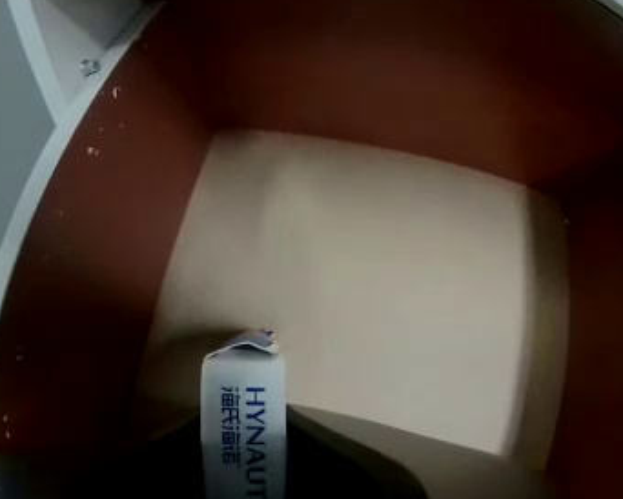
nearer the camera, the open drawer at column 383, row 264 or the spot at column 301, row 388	the spot at column 301, row 388
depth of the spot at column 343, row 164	18 cm
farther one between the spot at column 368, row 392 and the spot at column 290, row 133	the spot at column 290, row 133
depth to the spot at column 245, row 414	8 cm
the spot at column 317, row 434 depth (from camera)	8 cm
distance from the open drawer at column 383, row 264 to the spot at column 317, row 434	11 cm
